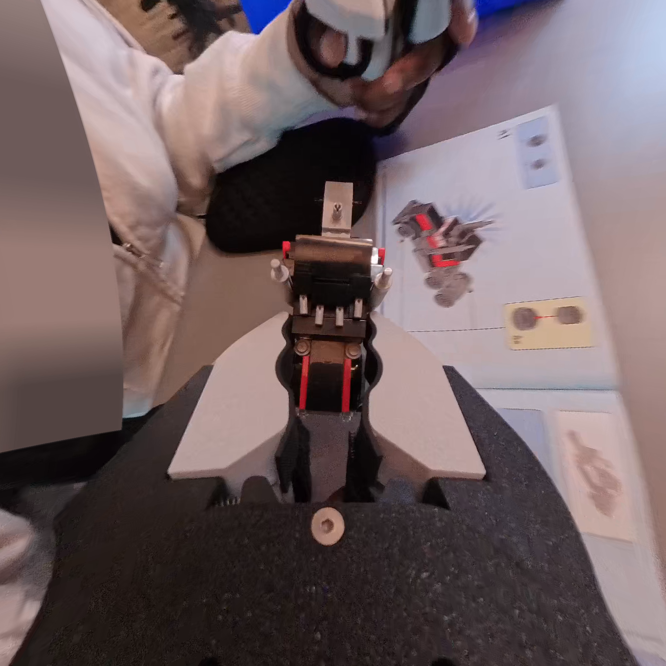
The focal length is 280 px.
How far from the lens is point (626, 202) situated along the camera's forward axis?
16.3 cm

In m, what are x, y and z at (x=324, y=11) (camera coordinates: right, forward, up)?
(-0.003, 0.112, 0.129)

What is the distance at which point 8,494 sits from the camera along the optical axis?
1.496 ft

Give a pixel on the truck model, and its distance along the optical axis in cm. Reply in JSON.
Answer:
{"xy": [330, 313], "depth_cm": 12.1}

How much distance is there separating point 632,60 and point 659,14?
0.038m

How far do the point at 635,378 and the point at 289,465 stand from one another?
17.7cm

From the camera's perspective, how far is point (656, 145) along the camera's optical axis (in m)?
0.165

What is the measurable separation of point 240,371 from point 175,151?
1.042 feet

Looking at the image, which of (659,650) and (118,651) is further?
(659,650)

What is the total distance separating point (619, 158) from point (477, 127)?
0.309 ft

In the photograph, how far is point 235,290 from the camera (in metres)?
0.277

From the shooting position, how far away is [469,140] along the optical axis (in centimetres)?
21.7

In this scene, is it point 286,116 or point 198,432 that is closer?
point 198,432

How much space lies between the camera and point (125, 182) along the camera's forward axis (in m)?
0.223

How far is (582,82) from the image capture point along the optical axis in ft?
0.635

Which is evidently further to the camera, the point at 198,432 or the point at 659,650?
the point at 659,650

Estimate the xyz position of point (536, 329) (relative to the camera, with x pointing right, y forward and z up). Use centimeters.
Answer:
(11.8, 16.3, 0.2)

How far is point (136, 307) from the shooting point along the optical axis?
0.266 metres
